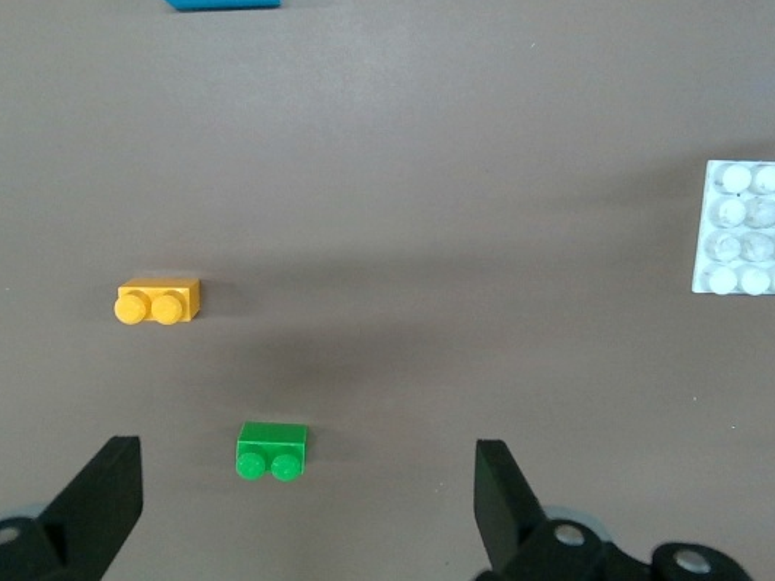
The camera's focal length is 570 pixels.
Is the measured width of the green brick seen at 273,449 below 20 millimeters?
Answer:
nope
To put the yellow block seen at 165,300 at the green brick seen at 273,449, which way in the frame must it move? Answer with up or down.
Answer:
down
